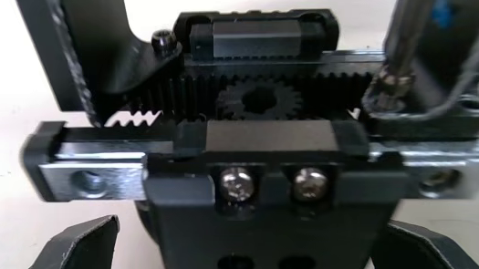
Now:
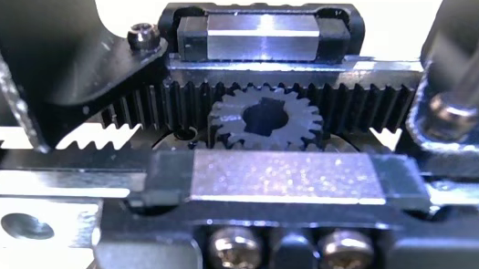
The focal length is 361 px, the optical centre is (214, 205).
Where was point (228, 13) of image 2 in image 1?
[229, 20]
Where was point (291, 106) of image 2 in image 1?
[279, 91]
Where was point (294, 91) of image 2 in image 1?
[281, 80]
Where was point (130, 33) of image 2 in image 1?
[153, 39]
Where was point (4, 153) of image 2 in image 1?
[67, 131]
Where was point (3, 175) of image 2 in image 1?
[68, 146]
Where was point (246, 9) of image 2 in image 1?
[244, 16]
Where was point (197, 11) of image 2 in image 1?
[204, 19]
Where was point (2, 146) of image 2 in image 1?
[65, 125]
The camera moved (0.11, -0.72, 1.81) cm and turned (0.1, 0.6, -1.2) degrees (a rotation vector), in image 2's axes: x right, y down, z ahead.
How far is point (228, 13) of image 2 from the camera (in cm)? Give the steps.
In image 1: (229, 20)
Lens distortion: small
Without the rotation = (229, 20) rotated by (-0.1, -0.6, 1.2) degrees = (229, 21)
Disparity in y = 21 - 13 = 8 px, too small to triangulate
Depth ≈ 6.6 cm
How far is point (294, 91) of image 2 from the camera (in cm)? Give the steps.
In image 1: (281, 80)
Lens distortion: small
Without the rotation = (281, 80) rotated by (-0.1, -0.6, 1.2) degrees = (280, 82)
Disparity in x = 280 - 294 = -14 px
Pixels from centre = 280 - 214 = 66 px
Depth = (focal length * move right - pixels from centre * move ahead) / disparity = (361 * 0.11 - 66 * 1.81) / (-14) = (39.71 - 119.46) / (-14) = -79.75 / (-14) = 5.7 cm
